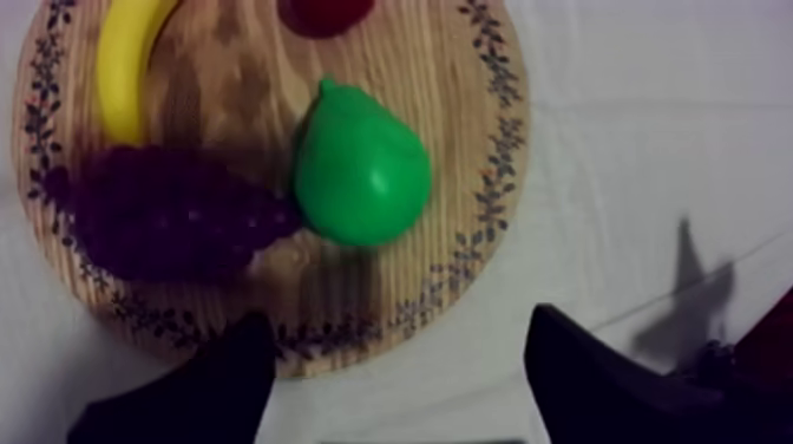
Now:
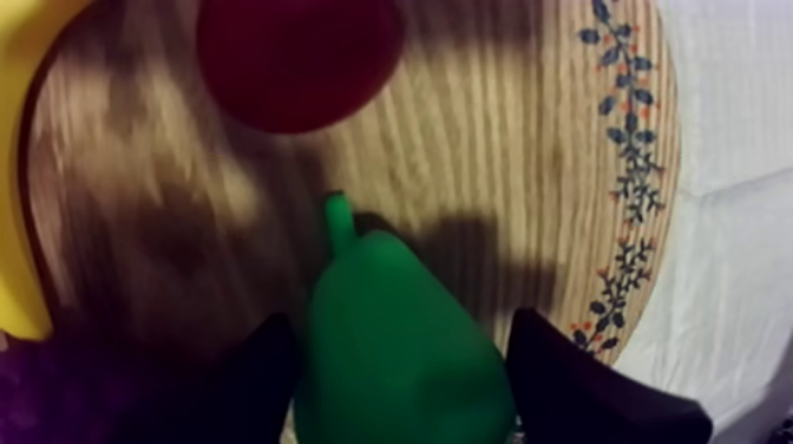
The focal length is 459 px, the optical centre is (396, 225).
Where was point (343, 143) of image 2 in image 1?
[343, 54]
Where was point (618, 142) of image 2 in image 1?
[487, 62]
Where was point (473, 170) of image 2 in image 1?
[409, 74]
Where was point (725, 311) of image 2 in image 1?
[598, 196]
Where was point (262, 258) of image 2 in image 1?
[296, 112]
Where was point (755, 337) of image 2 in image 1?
[635, 227]
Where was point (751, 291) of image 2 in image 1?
[616, 184]
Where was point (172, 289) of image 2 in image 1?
[237, 130]
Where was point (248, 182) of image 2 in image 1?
[292, 70]
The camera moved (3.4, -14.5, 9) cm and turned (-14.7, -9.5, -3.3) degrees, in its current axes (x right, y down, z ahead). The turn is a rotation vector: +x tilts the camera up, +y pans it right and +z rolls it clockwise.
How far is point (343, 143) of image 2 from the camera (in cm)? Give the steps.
In image 1: (343, 54)
Lens distortion: too large to triangulate
Depth ≈ 14.5 cm
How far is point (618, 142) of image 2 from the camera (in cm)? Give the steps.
In image 1: (487, 62)
Lens distortion: too large to triangulate
Depth ≈ 15.2 cm
